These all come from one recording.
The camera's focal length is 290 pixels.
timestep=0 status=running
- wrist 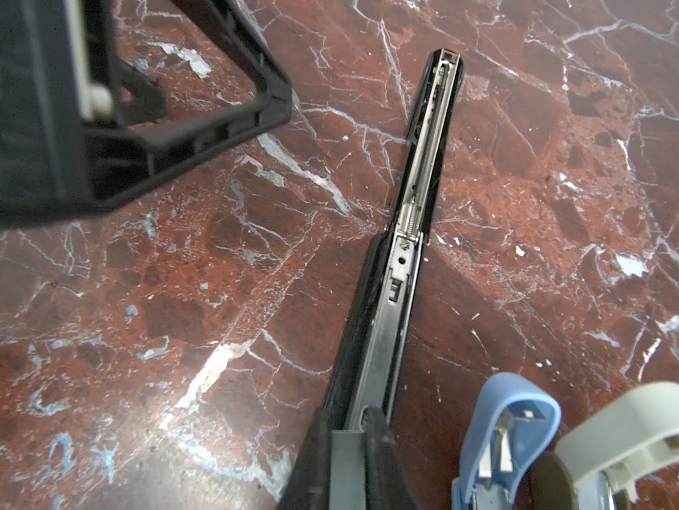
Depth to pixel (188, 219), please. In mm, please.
177
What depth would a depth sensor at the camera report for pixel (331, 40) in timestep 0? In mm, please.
238
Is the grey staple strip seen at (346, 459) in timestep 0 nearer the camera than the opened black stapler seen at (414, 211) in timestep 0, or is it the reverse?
grey staple strip
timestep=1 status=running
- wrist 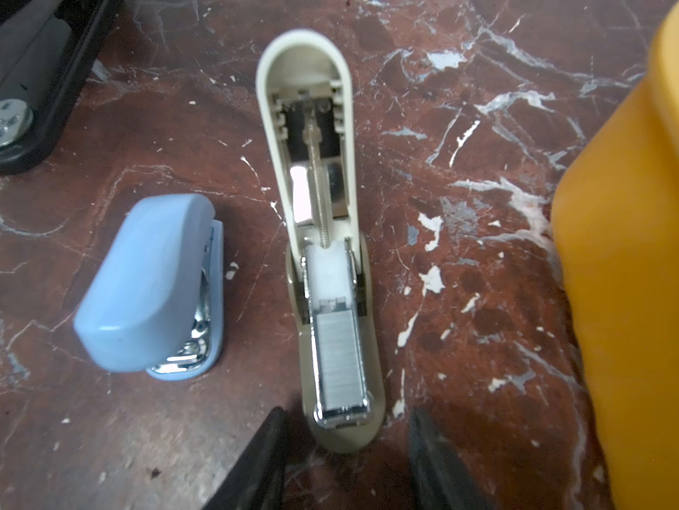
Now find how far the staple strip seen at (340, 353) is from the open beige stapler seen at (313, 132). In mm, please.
62
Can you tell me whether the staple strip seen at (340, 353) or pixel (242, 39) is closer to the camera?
staple strip seen at (340, 353)
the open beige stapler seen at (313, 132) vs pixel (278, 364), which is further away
pixel (278, 364)
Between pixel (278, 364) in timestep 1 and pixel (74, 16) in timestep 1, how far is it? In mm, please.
225
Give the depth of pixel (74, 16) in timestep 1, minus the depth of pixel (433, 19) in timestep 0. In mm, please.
-84
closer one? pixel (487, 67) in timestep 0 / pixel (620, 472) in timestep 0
pixel (620, 472) in timestep 0
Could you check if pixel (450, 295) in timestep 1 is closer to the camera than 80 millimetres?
No
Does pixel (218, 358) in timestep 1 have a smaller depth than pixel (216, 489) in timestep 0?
Yes
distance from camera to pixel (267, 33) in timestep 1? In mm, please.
176
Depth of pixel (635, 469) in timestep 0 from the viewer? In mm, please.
117
